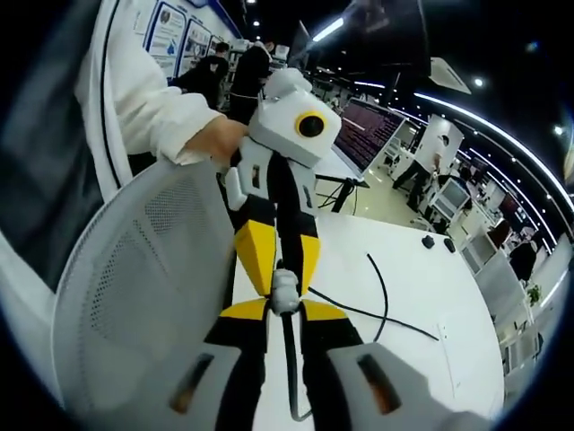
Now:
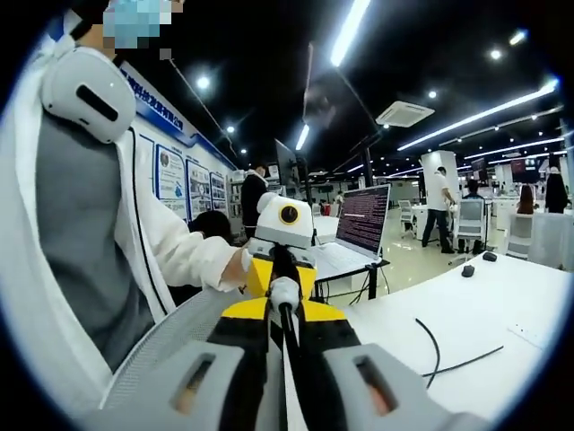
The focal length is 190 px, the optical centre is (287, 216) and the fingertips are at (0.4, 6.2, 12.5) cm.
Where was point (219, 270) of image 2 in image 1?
[184, 138]
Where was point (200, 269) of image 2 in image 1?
[161, 133]
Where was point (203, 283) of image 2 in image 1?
[158, 152]
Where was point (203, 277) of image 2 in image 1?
[160, 145]
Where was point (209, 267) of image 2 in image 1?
[173, 131]
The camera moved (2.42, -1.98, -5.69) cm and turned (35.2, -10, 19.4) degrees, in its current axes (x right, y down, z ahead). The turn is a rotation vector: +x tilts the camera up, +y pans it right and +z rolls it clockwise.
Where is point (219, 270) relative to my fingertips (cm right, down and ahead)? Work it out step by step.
Same point in image 1: (184, 138)
Lens distortion: too large to triangulate
Depth by eye ≈ 31.4 cm
Right of the camera ≈ -12.2 cm
Down from the camera ≈ 9.6 cm
Offset = (right, down, depth) - fingertips = (-12.2, 9.6, 31.4) - (0.4, 6.2, 12.5) = (-12.6, 3.4, 18.9) cm
If I closed now, would that point be between the fingertips? no
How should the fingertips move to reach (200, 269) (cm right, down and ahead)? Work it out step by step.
Same point in image 1: (161, 133)
Lens distortion: too large to triangulate
Depth by eye ≈ 32.0 cm
Right of the camera ≈ -16.3 cm
Down from the camera ≈ 10.0 cm
Offset = (right, down, depth) - fingertips = (-16.3, 10.0, 32.0) - (0.4, 6.2, 12.5) = (-16.7, 3.8, 19.5) cm
If I closed now, would that point be between the fingertips? no
